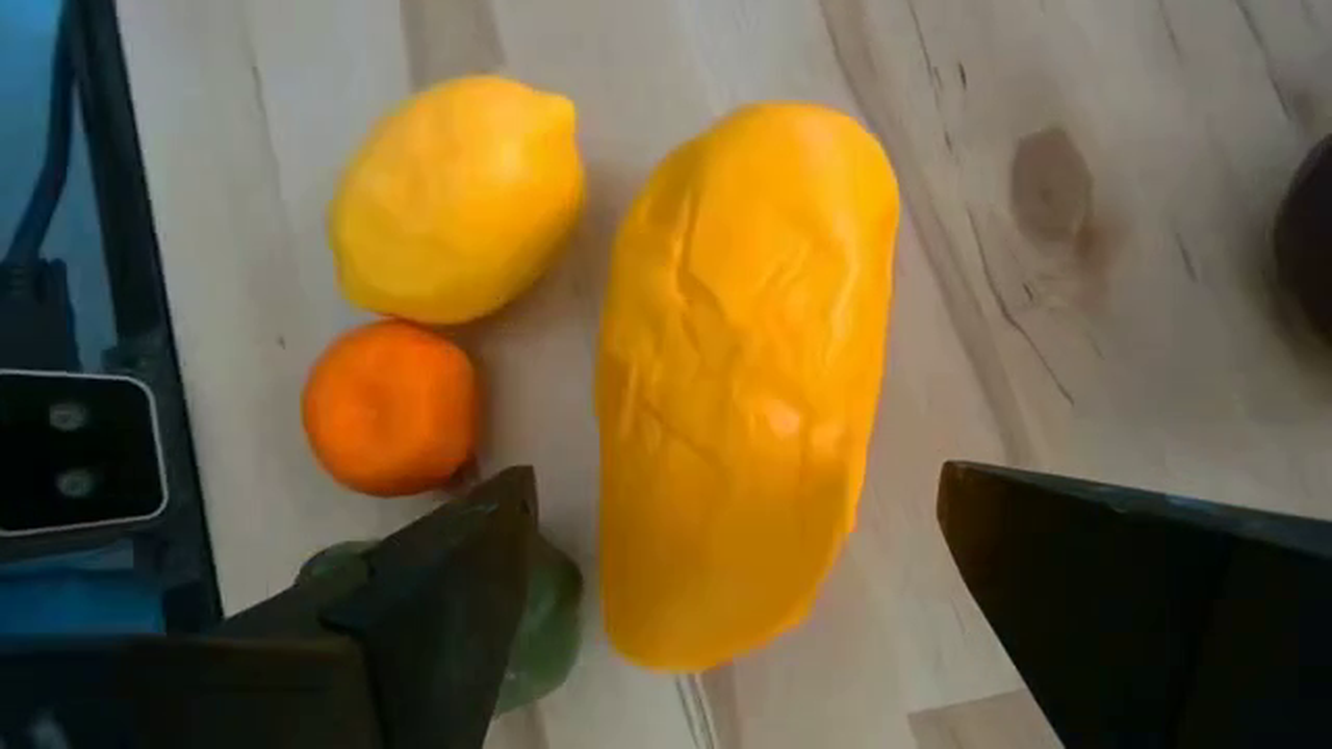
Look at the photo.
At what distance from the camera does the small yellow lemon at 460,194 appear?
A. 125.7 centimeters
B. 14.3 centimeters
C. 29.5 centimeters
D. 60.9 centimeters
B
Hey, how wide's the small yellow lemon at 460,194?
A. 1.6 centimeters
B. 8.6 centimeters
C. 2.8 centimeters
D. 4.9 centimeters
D
